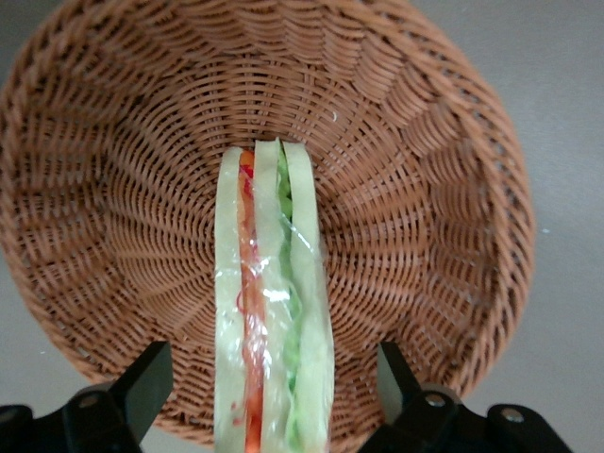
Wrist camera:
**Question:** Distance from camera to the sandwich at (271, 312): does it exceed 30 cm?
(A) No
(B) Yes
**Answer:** (A) No

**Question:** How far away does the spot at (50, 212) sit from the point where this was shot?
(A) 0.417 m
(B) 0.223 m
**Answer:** (B) 0.223 m

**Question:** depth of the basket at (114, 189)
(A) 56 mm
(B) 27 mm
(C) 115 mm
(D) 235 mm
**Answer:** (D) 235 mm

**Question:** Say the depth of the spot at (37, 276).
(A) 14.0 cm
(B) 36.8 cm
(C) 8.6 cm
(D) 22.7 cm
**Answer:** (D) 22.7 cm

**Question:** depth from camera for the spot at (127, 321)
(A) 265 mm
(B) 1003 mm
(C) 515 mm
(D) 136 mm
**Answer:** (A) 265 mm

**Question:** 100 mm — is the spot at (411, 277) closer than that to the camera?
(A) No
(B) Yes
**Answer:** (A) No

